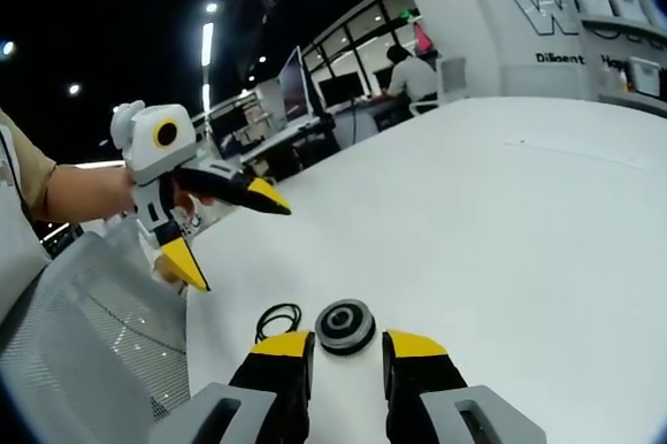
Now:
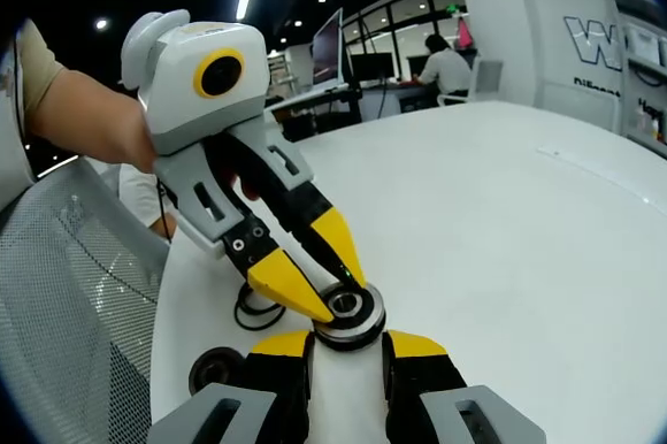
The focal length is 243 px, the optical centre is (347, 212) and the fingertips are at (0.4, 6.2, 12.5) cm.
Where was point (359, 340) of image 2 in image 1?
[357, 344]
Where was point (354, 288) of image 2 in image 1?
[347, 305]
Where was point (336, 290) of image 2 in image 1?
[332, 309]
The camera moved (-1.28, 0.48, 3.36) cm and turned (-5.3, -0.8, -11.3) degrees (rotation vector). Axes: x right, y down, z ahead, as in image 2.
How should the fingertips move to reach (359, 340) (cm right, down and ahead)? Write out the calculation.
In image 1: (357, 344)
Lens distortion: too large to triangulate
Depth: about 11.5 cm
Right of the camera: about 0.6 cm
Down from the camera: about 6.7 cm
From the fingertips = (right, down, depth) - fingertips = (0.6, 6.7, 11.5) - (0.4, 6.2, 12.5) = (0.2, 0.5, -1.0) cm
Would closing now pinch that exact spot? yes
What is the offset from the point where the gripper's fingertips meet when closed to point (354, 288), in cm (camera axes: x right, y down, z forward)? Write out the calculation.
In image 1: (347, 305)
Lens distortion: small
With the camera's turn undone = (347, 305) rotated by (5.3, 0.8, 11.3) degrees = (335, 279)
Shift in x = 335 - 354 = -19 px
Pixels from centre = 335 - 347 = -12 px
Depth = (focal length * move right - pixels from centre * move ahead) / shift = (243 * (-1.28) - (-12) * 3.36) / (-19) = (-311.04 - (-40.32)) / (-19) = -270.72 / (-19) = 14.2 cm
Right of the camera = (x - centre x) * depth / focal length = (354 - 347) * 14.2 / 243 = 0.4 cm
Down from the camera = (y - centre y) * depth / focal length = (288 - 212) * 14.2 / 243 = 4.4 cm
From the fingertips = (right, down, depth) - fingertips = (0.4, 4.4, 14.2) - (0.4, 6.2, 12.5) = (0.0, -1.8, 1.7) cm
Would closing now pinch that exact spot? no
